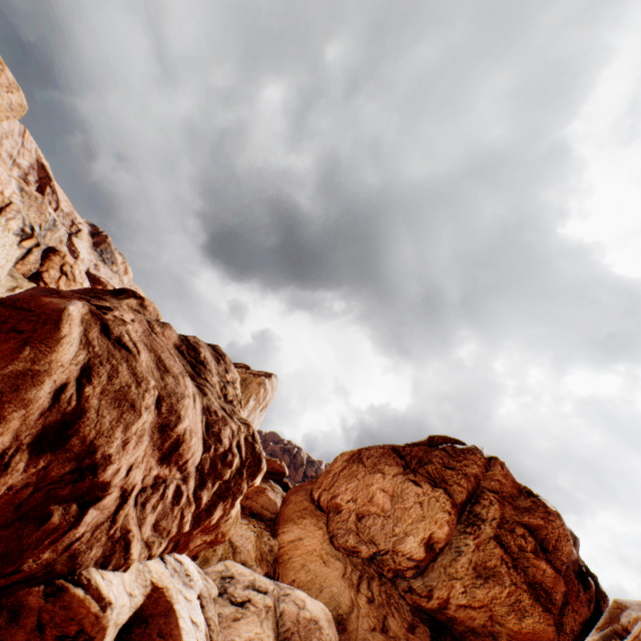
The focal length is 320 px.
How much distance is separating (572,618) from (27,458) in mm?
32321

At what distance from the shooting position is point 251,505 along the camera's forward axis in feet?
121

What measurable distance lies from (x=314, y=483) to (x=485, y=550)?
17.6 metres

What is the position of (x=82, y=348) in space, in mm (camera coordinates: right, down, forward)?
(-8118, 940, 10938)

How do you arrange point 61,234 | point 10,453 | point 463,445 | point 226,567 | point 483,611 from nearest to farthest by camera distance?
point 10,453 → point 226,567 → point 483,611 → point 463,445 → point 61,234

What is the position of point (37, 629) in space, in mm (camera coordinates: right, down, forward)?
(-7497, 8187, 8492)

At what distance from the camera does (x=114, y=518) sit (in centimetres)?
1071

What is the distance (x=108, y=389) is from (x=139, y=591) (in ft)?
22.6

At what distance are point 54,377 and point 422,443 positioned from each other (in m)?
34.7

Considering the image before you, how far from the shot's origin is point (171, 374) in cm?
1462

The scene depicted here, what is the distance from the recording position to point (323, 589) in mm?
26656

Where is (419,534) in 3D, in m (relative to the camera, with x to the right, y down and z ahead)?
(7.48, 16.22, 24.31)

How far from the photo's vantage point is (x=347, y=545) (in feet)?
90.5

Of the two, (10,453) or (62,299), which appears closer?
(10,453)

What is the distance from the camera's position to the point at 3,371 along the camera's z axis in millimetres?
8531

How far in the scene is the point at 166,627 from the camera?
412 inches

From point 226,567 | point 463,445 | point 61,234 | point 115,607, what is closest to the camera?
point 115,607

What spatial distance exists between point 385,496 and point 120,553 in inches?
898

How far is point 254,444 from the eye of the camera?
61.2 ft

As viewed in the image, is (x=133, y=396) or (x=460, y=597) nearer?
(x=133, y=396)

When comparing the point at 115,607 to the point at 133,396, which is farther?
the point at 133,396

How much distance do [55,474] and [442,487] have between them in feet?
86.9

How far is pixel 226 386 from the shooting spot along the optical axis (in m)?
20.4
